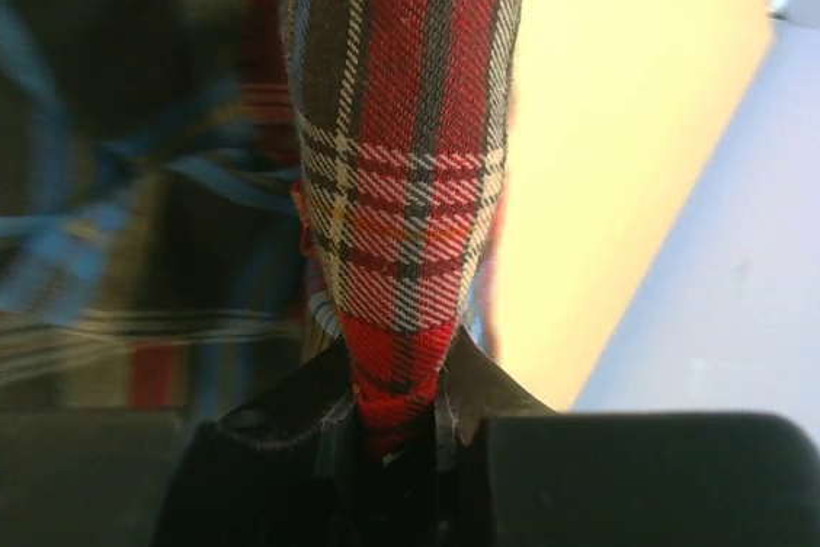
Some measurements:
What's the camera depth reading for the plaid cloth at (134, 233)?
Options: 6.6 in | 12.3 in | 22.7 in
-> 6.6 in
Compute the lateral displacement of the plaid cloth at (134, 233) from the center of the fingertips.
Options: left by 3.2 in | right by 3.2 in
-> left by 3.2 in
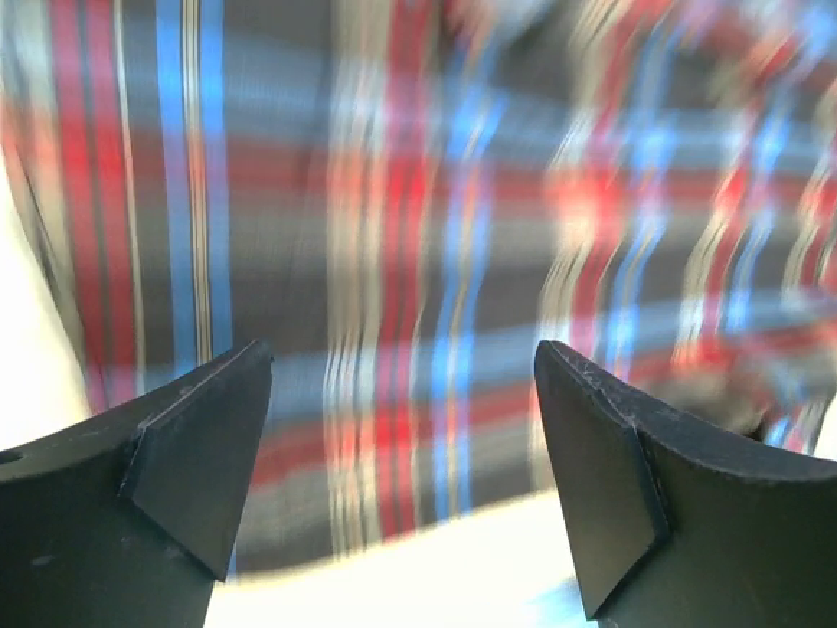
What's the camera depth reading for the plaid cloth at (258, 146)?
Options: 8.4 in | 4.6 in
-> 8.4 in
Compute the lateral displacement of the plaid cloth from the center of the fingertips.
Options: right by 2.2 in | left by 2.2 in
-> left by 2.2 in
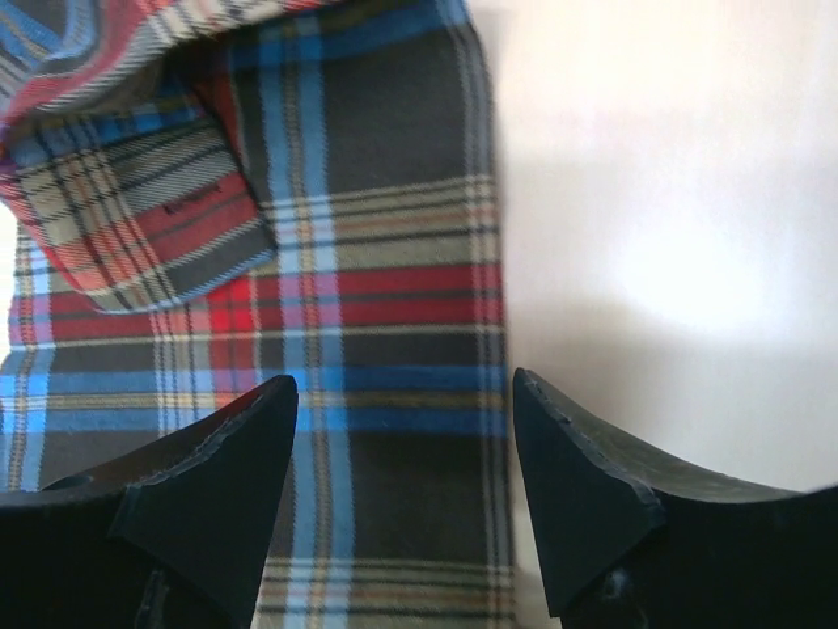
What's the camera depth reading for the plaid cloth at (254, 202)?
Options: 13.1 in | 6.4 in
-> 6.4 in
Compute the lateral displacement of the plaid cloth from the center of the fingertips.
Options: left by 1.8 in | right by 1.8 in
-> left by 1.8 in
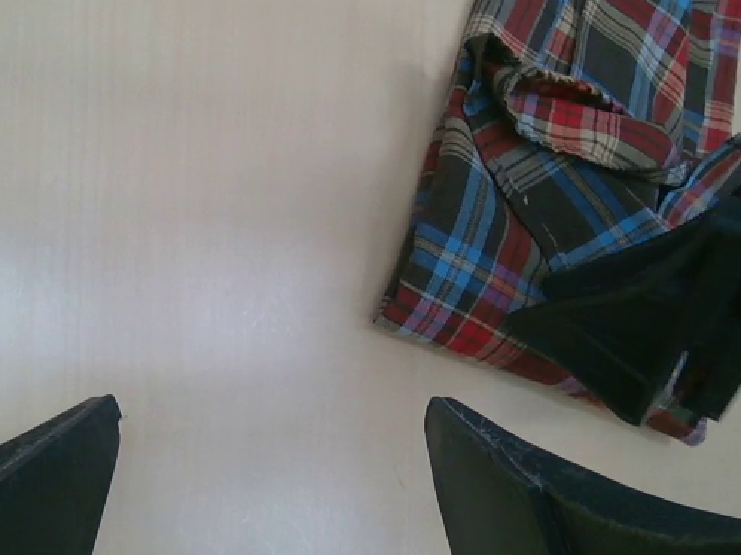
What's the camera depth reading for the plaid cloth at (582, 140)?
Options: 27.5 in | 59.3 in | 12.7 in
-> 12.7 in
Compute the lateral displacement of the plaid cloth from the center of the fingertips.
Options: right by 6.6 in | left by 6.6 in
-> right by 6.6 in
